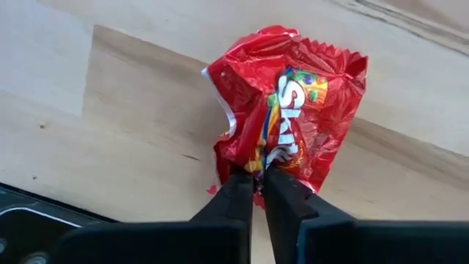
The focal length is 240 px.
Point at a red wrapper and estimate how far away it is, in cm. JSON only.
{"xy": [289, 80], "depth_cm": 7.7}
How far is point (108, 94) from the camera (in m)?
0.086
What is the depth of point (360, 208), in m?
0.096
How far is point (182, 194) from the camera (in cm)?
9.6
